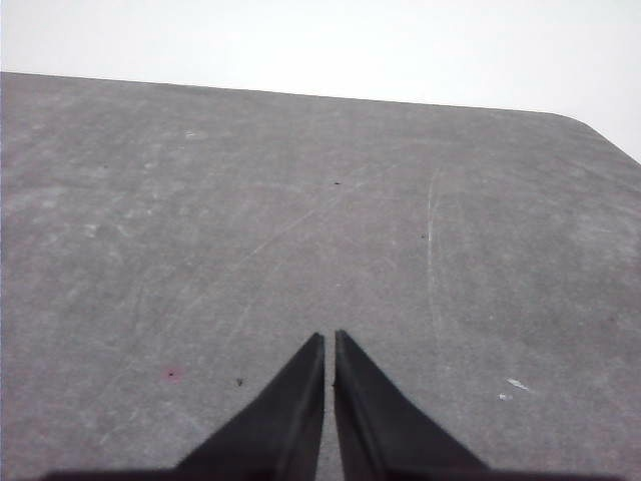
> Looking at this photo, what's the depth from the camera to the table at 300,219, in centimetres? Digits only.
39.3
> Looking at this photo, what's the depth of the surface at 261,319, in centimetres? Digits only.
29.0
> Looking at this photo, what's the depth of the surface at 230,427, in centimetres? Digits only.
7.7
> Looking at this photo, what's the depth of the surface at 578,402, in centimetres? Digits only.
25.6
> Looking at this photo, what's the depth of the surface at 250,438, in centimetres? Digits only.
7.4
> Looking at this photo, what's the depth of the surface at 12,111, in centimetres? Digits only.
54.9
